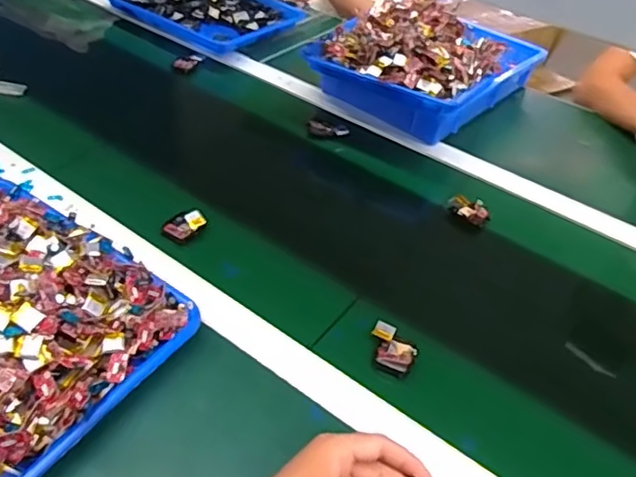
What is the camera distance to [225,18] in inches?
40.38

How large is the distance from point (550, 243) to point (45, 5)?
1.06 meters

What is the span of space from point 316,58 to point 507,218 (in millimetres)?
371

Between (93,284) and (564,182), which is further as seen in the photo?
(564,182)

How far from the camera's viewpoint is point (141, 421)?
1.640ft

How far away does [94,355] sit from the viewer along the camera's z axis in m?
0.50

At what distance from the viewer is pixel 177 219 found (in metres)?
0.67

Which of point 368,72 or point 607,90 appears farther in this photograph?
point 607,90

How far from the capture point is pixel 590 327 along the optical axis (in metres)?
1.10

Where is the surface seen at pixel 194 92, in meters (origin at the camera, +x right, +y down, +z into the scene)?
(-0.195, -0.230, 0.910)

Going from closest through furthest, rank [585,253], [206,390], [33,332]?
[33,332] < [206,390] < [585,253]

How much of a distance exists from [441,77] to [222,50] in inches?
15.12

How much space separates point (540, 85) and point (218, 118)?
195.3 cm

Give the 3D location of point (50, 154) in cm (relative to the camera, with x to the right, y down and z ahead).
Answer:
(-33.8, -10.7, 72.4)

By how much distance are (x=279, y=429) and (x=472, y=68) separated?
0.58 meters

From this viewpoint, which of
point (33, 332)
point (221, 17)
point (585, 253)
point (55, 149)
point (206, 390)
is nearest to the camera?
point (33, 332)

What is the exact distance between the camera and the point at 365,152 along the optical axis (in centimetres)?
86.1

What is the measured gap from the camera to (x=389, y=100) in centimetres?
82.1

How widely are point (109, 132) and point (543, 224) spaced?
66.3cm

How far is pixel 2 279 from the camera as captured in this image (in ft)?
1.61

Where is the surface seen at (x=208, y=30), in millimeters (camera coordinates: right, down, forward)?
(-191, -362, 998)

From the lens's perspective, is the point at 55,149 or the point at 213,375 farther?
the point at 55,149

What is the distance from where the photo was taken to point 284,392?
1.737 feet
